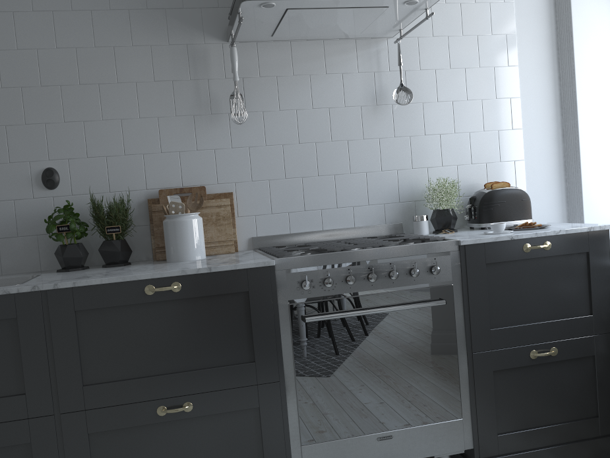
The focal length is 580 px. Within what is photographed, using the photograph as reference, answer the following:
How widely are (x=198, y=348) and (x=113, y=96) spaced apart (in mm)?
1267

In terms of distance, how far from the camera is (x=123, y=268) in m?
2.45

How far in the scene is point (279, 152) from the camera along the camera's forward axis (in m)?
2.87

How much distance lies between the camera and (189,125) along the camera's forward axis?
2772 millimetres

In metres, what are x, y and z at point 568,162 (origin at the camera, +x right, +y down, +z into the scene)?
(1.43, -0.36, 3.21)

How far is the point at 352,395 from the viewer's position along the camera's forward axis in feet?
7.70

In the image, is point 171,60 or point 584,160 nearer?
point 171,60

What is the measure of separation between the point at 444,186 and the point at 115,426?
5.94ft

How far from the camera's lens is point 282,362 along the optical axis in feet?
7.47

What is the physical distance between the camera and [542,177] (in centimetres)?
320

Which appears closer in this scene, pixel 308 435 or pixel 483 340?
pixel 308 435

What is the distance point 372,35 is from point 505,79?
2.53 ft

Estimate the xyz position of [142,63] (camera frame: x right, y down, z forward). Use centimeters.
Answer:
(-76, -77, 272)

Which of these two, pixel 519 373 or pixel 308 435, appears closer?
pixel 308 435

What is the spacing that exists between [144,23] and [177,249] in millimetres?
1079

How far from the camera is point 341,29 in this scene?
2.75 metres

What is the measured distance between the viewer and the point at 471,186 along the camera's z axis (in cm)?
310

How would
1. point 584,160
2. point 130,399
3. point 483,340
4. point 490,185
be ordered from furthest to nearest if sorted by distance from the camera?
point 584,160 → point 490,185 → point 483,340 → point 130,399

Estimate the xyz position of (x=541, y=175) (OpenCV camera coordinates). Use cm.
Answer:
(128, -29, 320)

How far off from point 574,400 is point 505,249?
75cm

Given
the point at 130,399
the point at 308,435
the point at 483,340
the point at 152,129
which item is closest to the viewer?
the point at 130,399

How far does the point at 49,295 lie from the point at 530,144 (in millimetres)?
2494

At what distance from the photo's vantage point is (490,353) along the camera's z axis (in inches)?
97.3
